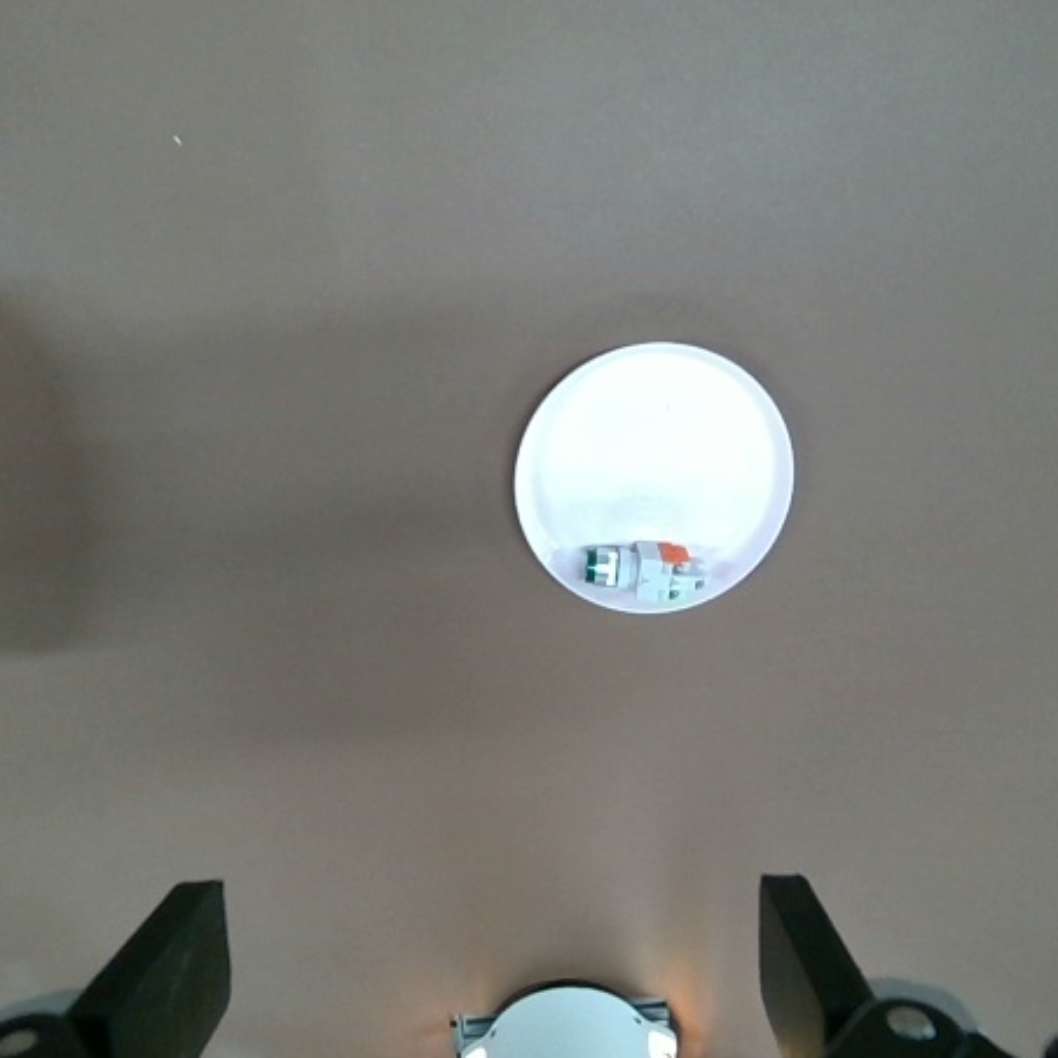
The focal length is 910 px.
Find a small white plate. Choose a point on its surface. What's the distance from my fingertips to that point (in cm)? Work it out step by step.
Where the fingertips would meet: pixel (493, 895), depth ≈ 16.4 cm
Small white plate: pixel (658, 443), depth ≈ 60.4 cm
Forward = object depth − fingertip depth = 60.4 − 16.4 = 44.0 cm
Right of the fingertips ≈ 8.1 cm
Down from the fingertips ≈ -14.1 cm
Total distance = √(forward² + right² + down²) = √(44.0² + 8.1² + (-14.1)²) = 46.9 cm
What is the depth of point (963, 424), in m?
0.61
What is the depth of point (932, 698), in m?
0.68
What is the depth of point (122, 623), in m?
0.64
